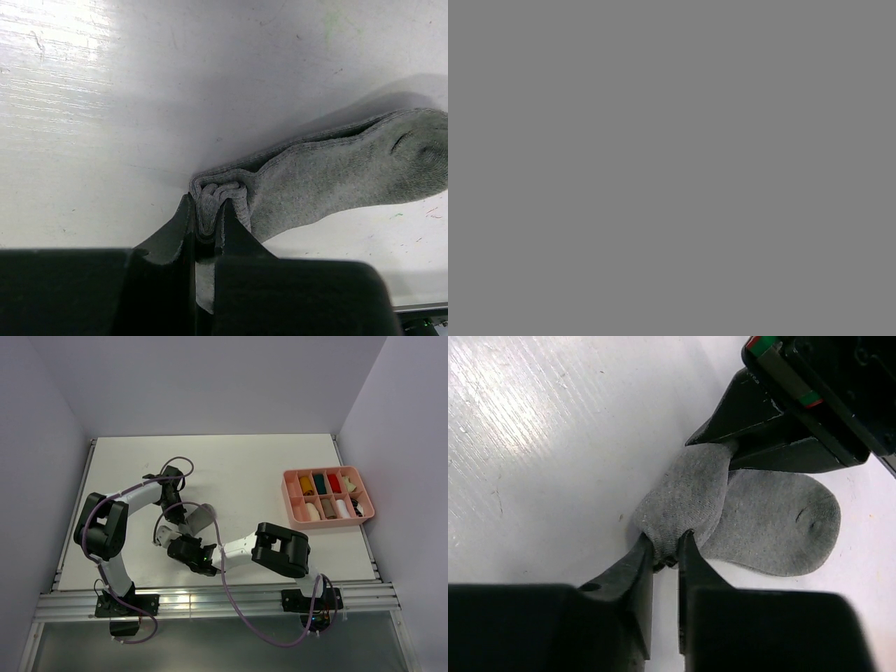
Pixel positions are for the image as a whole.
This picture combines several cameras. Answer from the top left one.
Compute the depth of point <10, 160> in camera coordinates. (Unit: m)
Maybe 0.123 m.
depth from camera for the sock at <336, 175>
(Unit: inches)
Somewhere near 6.2 in.
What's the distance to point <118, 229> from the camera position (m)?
The camera is 0.172 m from point <118, 229>.
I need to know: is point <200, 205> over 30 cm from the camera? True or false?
False
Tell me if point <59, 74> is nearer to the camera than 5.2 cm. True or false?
False
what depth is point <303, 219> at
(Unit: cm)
It's about 18.4 cm away.
